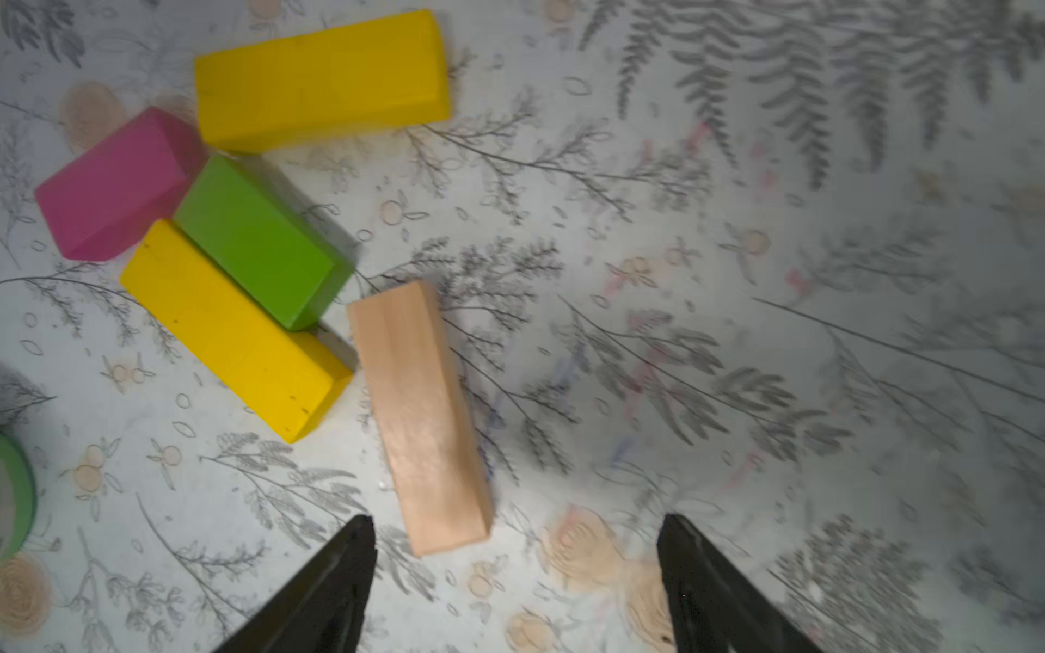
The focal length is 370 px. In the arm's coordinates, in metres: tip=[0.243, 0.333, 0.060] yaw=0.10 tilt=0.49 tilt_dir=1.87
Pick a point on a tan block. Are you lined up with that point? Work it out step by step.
Tan block: at (424, 406)
Going straight down, the gripper lands at: (532, 469)
Gap right in the image ~ -0.037 m
Gap up in the image ~ 0.024 m
Image right, in the arm's axes = (cos(yaw), sin(yaw)) = (cos(0.10), sin(0.10)) = (0.995, 0.100)
Image up, in the arm's axes = (-sin(yaw), cos(yaw)) = (-0.100, 0.995)
Move = gap right * image right + gap up * image up = -0.037 * (0.995, 0.100) + 0.024 * (-0.100, 0.995) = (-0.039, 0.020) m
Goal = tip + move = (0.243, 0.333) + (-0.039, 0.020) = (0.204, 0.353) m
Length of the move = sqrt((-0.039)**2 + 0.020**2) = 0.044 m
Lined up (within 0.02 m)? 0.044 >= 0.02, so no
